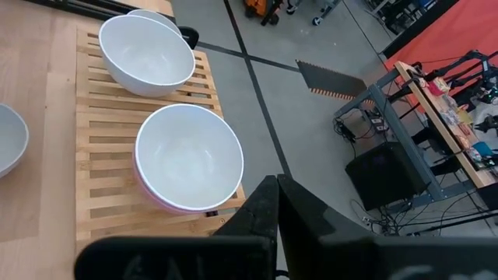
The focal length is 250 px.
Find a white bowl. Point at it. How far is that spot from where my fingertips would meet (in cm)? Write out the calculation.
Where the fingertips would meet: at (275, 184), depth ≈ 10.9 cm
White bowl: at (189, 158), depth ≈ 38.0 cm
Ahead = object depth - fingertip depth = 38.0 - 10.9 = 27.1 cm
Right of the fingertips ≈ -10.3 cm
Down from the fingertips ≈ 0.7 cm
Straight-line distance = sqrt(ahead^2 + right^2 + down^2) = sqrt(27.1^2 + (-10.3)^2 + 0.7^2) = 29.0 cm
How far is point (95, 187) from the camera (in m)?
0.334
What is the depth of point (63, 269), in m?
0.402
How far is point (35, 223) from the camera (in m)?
0.412
